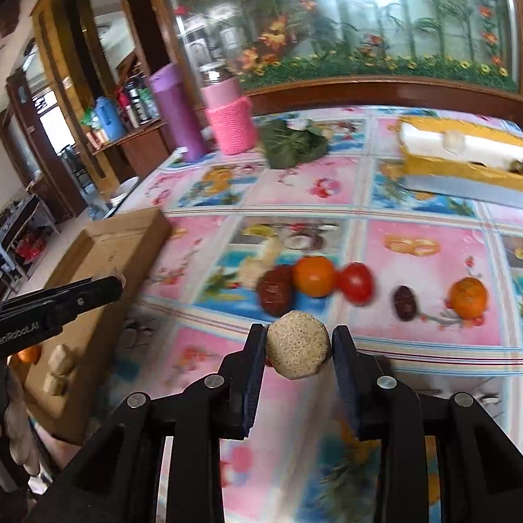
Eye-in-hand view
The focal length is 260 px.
greater camera distance (the tomato, the pink knit-sleeved jar) = the pink knit-sleeved jar
the tomato span across = 3 centimeters
camera-to-wrinkled red date seen at (275,295) distance = 19 centimeters
nearer of the mandarin and the yellow tray = the mandarin
nearer to lens (the dark date seen at (405,302) / the purple flask) = the dark date
